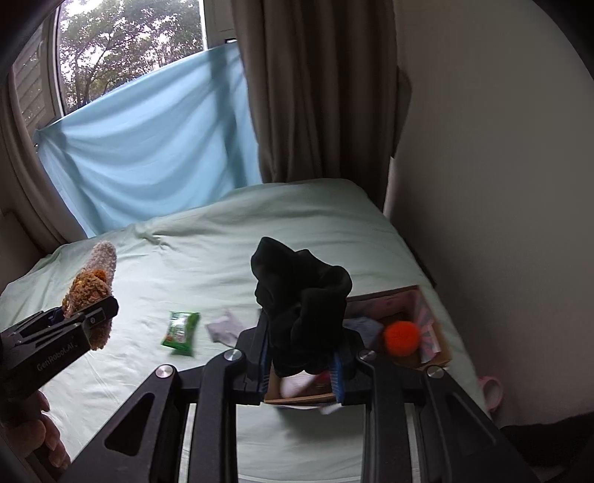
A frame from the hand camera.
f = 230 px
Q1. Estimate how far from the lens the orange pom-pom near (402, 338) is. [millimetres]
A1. Approx. 368 mm

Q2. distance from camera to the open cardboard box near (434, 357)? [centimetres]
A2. Approx. 32.2 cm

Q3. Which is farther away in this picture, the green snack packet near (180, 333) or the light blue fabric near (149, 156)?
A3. The light blue fabric

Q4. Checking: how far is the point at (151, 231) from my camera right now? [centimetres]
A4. Approx. 70.7 cm

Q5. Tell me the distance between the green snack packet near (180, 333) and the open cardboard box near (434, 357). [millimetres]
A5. Approx. 515 mm

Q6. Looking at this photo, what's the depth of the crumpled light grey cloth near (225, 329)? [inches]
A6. Approx. 18.4 in

